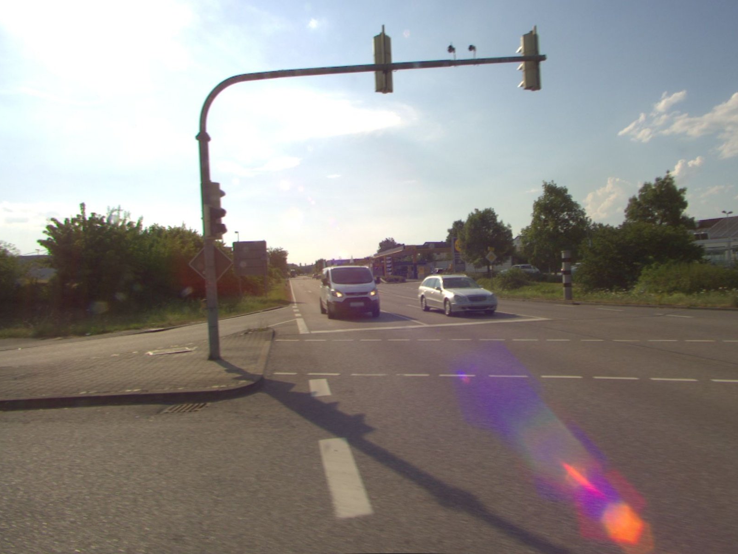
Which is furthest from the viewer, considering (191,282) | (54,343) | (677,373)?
(191,282)

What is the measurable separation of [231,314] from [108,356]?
11728 millimetres

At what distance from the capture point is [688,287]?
20.2m

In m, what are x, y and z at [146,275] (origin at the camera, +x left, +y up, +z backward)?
(13.17, 0.07, -27.71)

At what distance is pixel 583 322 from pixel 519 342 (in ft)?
16.8

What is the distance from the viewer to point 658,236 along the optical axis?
23.8 metres

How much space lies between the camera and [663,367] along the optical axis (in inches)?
271

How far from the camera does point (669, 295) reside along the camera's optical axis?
66.0 ft

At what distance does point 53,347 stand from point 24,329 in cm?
534

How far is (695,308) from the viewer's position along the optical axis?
16.3 meters

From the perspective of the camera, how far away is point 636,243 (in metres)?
23.7

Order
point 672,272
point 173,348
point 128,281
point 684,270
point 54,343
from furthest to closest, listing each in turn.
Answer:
1. point 128,281
2. point 672,272
3. point 684,270
4. point 54,343
5. point 173,348

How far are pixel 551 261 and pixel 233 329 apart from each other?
34957 millimetres

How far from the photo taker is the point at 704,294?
20.0 m

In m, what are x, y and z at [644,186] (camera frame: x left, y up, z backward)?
(-22.40, 7.04, -35.77)

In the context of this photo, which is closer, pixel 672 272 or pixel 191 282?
pixel 672 272

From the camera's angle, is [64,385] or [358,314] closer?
[64,385]

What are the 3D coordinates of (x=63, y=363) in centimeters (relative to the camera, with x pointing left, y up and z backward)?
(605, -165, -932)

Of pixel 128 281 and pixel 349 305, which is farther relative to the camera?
pixel 128 281

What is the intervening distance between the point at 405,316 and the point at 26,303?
17.7 meters

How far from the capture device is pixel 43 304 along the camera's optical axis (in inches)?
868

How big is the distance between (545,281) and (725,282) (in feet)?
71.2

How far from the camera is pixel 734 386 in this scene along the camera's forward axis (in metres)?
5.57
